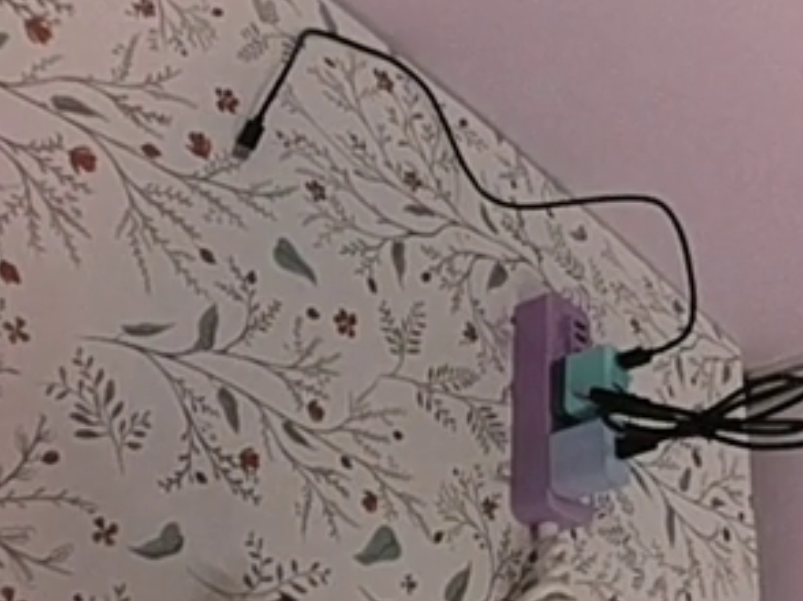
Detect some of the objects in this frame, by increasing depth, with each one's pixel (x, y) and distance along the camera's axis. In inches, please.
blue plastic object: [585, 463], 21.7 in
blue plastic object: [580, 375], 22.5 in
purple power strip: [547, 329], 24.1 in

